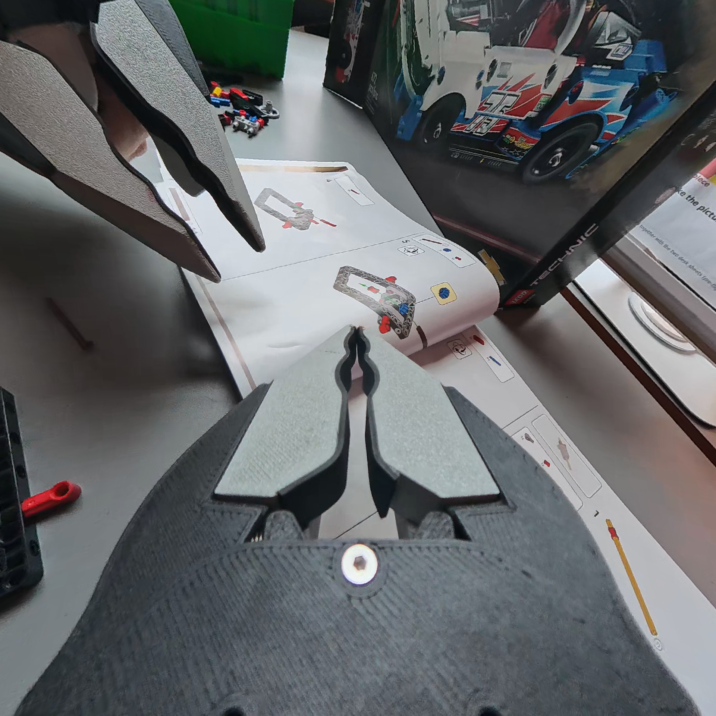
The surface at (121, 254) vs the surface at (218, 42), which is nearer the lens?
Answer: The surface at (121, 254).
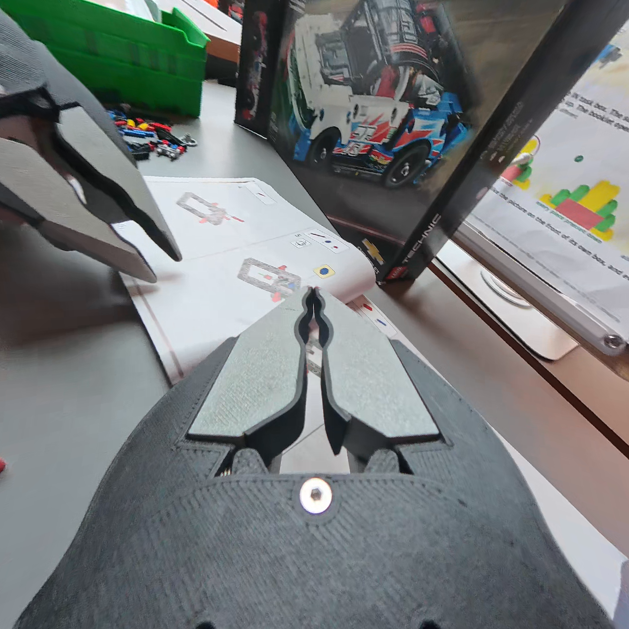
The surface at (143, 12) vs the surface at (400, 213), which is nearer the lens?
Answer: The surface at (400, 213).
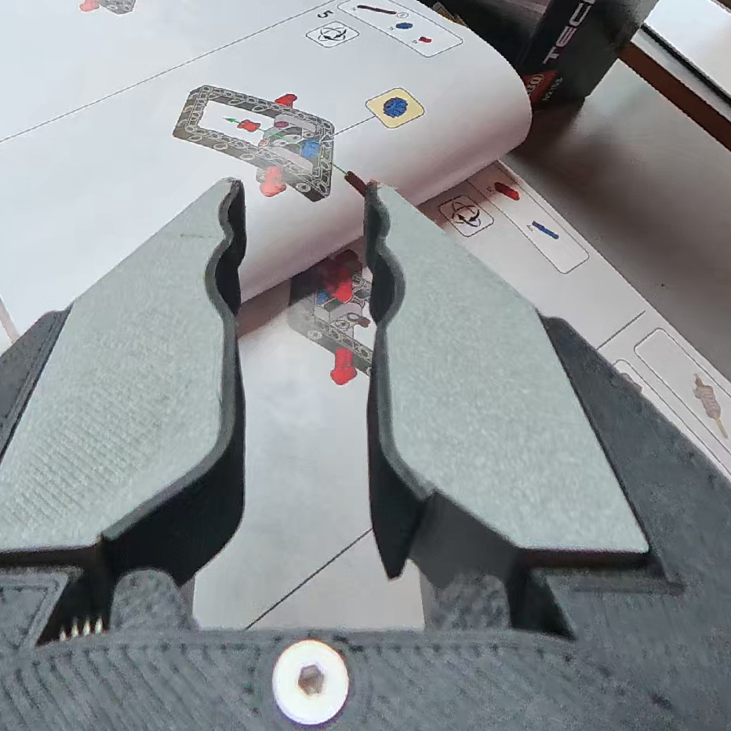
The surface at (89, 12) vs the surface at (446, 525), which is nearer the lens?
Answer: The surface at (446, 525).
